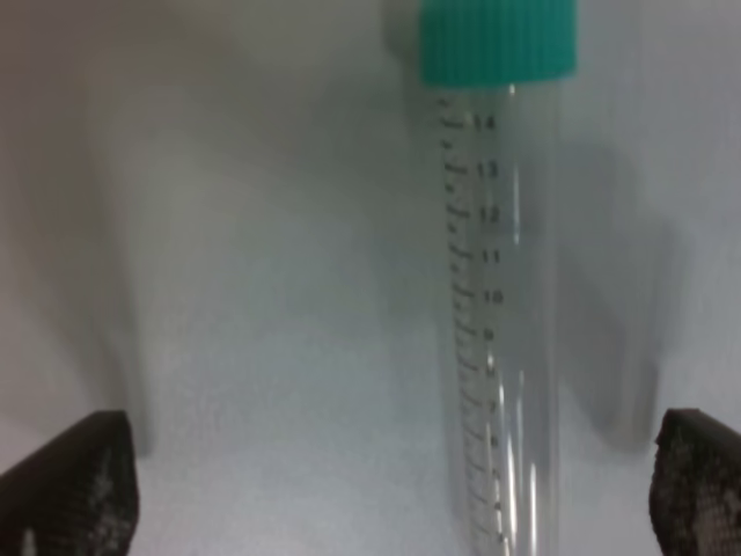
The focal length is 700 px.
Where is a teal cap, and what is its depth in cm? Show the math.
Position in the image: (479, 43)
Opposite edges: (422, 44), (574, 44)
Apparent size = 574 − 422 = 152 px
True size ≈ 2.4 cm
Distance from the camera = focal length × true size ÷ apparent size = 700 × 2.4 ÷ 152 = 11.1 cm
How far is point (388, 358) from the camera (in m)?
0.131
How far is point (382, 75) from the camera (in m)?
0.116
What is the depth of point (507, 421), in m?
0.134
